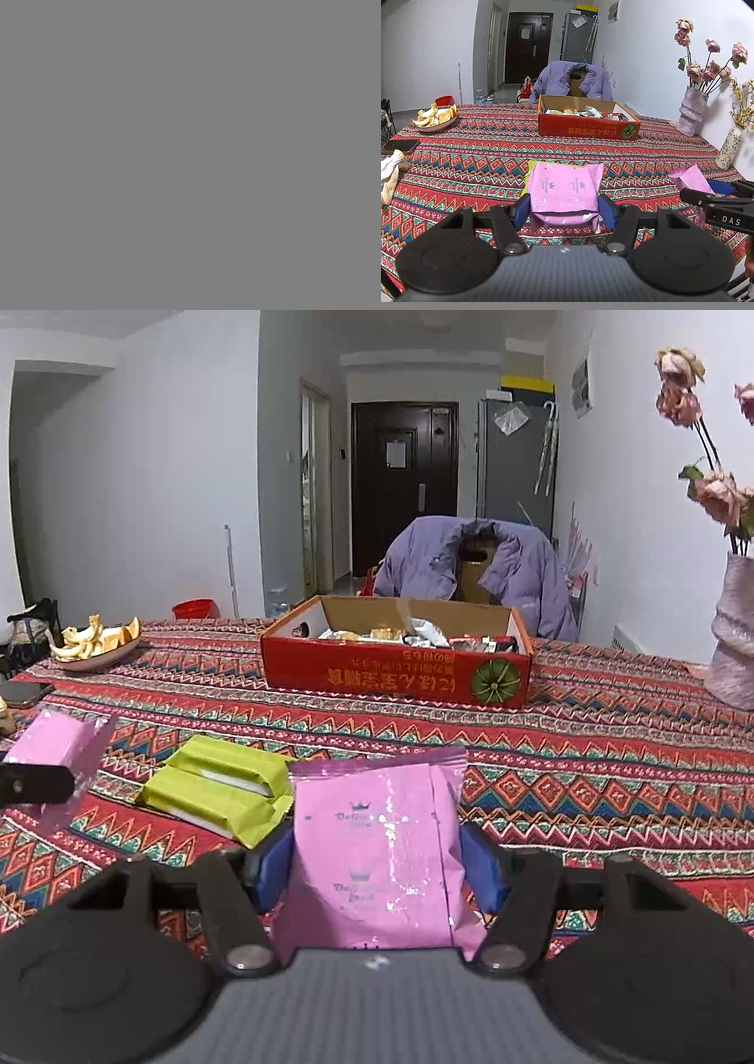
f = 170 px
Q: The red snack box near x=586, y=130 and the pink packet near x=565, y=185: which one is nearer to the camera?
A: the pink packet
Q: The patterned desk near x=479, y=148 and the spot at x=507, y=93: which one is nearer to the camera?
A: the patterned desk near x=479, y=148
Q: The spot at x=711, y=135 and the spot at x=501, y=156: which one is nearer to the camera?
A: the spot at x=501, y=156
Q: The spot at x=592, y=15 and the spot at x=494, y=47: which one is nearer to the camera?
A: the spot at x=592, y=15
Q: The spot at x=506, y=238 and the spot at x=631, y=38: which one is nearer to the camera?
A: the spot at x=506, y=238
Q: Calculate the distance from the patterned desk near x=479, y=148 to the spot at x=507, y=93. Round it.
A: 362cm
